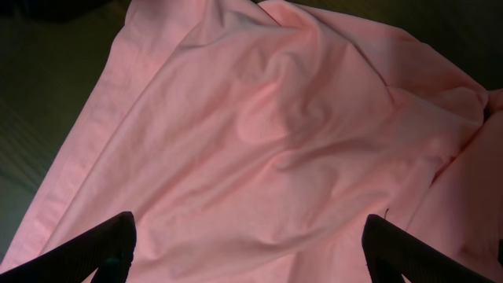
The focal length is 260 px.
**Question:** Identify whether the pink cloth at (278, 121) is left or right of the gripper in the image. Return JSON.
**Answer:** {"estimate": "right"}

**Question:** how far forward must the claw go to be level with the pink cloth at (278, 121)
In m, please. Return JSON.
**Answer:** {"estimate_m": 0.161}

